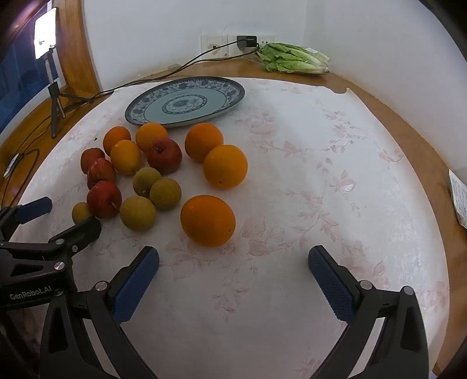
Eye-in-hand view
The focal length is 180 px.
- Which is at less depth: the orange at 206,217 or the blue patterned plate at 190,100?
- the orange
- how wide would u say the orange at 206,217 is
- roughly 3.5 cm
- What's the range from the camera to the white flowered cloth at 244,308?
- roughly 9.4 cm
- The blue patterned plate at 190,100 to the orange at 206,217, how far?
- roughly 21.3 cm
